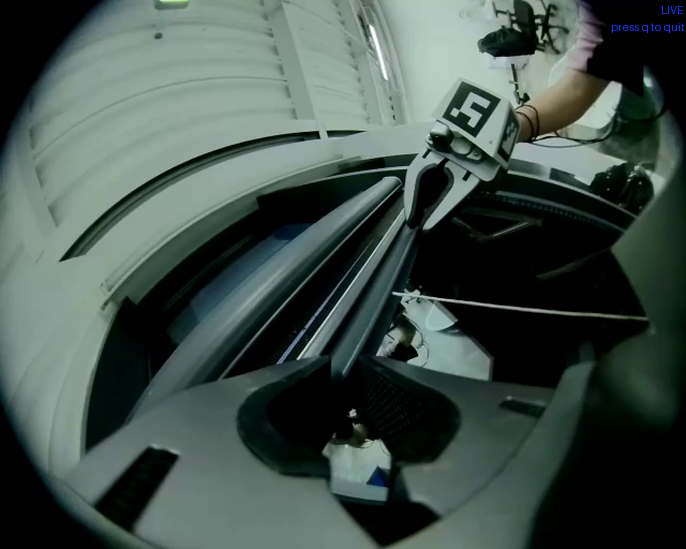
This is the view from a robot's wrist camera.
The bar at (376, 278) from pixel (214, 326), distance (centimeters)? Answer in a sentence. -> From the bar at (376, 278) to pixel (214, 326) it is 16.0 centimetres.
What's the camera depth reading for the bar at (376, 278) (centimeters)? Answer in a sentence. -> The estimated depth of the bar at (376, 278) from the camera is 14.7 centimetres.
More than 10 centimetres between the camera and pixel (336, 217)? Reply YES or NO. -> YES.
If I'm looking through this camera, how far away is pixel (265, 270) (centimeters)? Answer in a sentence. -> Pixel (265, 270) sits 14.7 centimetres from the camera.
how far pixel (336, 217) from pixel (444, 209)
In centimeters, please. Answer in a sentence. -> Going straight from pixel (336, 217) to pixel (444, 209) covers 13.9 centimetres.
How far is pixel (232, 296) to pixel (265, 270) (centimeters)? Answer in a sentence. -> Measured in 3D, the distance from pixel (232, 296) to pixel (265, 270) is 4.1 centimetres.
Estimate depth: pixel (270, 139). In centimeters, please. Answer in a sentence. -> The range from the camera to pixel (270, 139) is 89.6 centimetres.
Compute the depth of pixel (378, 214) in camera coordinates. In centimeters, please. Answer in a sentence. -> The estimated depth of pixel (378, 214) from the camera is 25.8 centimetres.
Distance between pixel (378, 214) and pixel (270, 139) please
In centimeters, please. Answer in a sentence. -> Pixel (270, 139) lies at a distance from pixel (378, 214) of about 122.5 centimetres.
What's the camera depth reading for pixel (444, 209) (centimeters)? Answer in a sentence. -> The camera sees pixel (444, 209) at a depth of 17.4 centimetres.
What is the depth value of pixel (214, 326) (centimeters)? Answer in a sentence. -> In camera coordinates, pixel (214, 326) has a depth of 12.5 centimetres.
